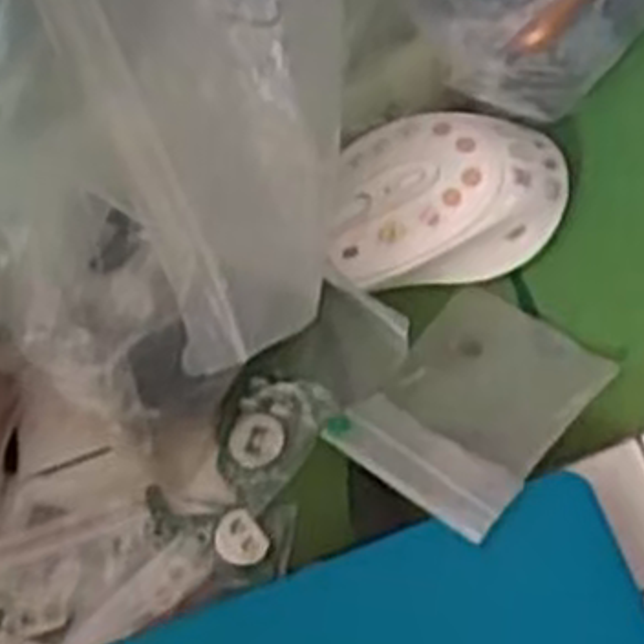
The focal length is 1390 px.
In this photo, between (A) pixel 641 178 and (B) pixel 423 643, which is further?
(A) pixel 641 178

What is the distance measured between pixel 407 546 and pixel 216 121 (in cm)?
15.4

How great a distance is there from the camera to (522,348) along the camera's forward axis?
0.513 m

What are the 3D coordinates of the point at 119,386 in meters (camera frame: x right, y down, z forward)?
(-0.068, 0.022, 0.480)

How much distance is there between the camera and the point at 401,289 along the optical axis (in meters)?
0.529

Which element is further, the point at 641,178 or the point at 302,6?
the point at 641,178

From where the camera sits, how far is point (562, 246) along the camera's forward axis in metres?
0.525

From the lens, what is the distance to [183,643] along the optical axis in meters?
0.470

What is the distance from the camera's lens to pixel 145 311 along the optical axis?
483mm

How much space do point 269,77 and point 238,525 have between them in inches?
6.19

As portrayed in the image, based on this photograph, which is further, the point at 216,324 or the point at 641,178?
the point at 641,178

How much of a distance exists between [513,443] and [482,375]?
3.3 cm

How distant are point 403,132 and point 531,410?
115 millimetres

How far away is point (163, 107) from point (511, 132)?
0.143 metres

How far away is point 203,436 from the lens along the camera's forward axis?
0.513m

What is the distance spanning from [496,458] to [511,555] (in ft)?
0.115

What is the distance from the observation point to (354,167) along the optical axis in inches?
20.63

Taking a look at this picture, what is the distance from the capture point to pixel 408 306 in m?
0.531

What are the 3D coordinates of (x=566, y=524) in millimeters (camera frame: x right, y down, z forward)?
(82, 68, 466)

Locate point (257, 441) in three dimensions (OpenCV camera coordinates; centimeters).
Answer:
(-2.3, 4.3, 50.6)

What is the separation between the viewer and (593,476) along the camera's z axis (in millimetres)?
494
